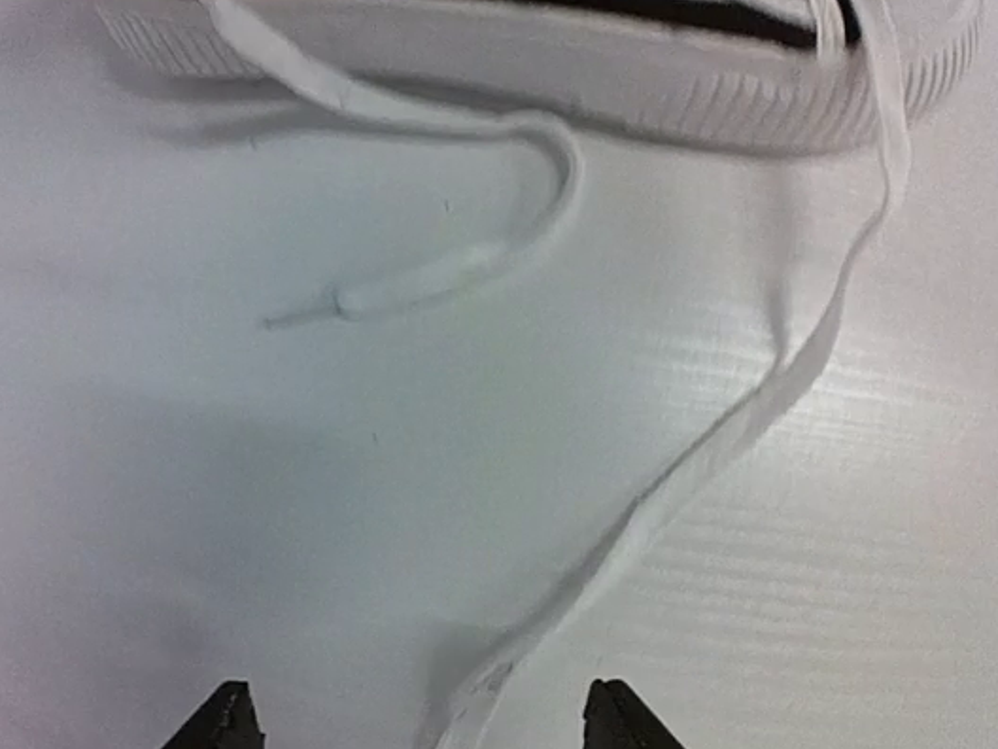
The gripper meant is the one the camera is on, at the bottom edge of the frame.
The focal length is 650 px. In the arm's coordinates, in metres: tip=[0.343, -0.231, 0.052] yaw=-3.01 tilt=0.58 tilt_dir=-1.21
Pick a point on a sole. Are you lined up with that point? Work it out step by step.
Sole: at (596, 84)
Going straight down, the gripper lands at: (459, 639)
Offset right in the picture ~ 0.035 m
Offset up in the picture ~ 0.128 m
Picture right, in the arm's axes = (cos(yaw), sin(yaw)) = (cos(-3.01), sin(-3.01)) = (-0.991, -0.131)
Picture up, in the arm's axes = (-sin(yaw), cos(yaw)) = (0.131, -0.991)
Move = offset right * picture right + offset up * picture up = 0.035 * (-0.991, -0.131) + 0.128 * (0.131, -0.991) = (-0.018, -0.131) m
New position = tip + move = (0.343, -0.231) + (-0.018, -0.131) = (0.325, -0.362) m
Length of the move = sqrt((-0.018)**2 + (-0.131)**2) = 0.132 m
Lined up (within 0.02 m)? 0.132 >= 0.02, so no
